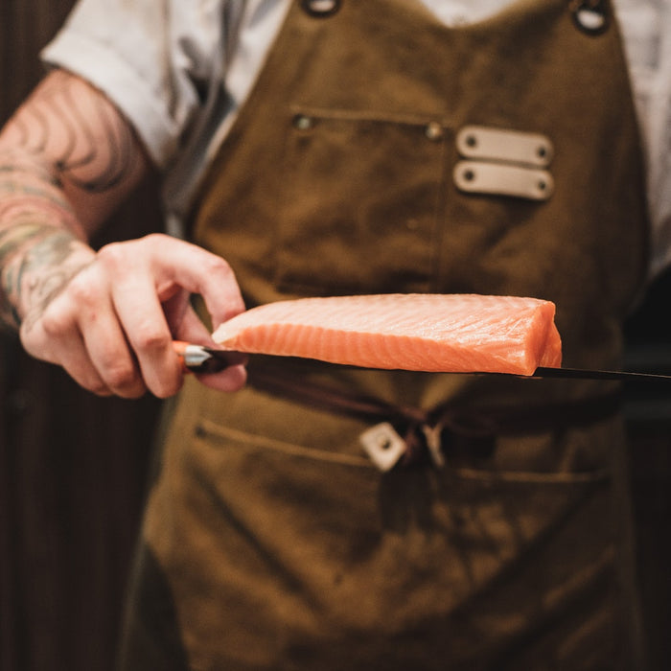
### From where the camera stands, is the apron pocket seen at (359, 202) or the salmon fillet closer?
The salmon fillet.

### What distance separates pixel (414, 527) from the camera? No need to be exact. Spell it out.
Seventy-one centimetres.

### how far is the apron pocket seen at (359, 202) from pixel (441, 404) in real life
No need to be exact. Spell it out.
Fourteen centimetres.

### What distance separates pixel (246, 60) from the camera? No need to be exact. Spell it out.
Seventy-three centimetres.

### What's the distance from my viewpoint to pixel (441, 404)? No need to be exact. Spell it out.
Seventy centimetres.

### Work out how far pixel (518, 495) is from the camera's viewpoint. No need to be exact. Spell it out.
Seventy-two centimetres.

